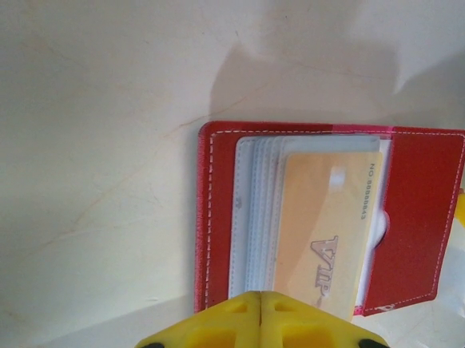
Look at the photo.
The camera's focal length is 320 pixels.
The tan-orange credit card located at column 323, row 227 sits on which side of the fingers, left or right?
Easy: right.
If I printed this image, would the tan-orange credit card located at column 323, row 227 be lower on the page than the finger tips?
No.
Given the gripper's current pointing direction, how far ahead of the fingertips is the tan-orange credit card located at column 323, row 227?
1.2 inches from the fingertips.
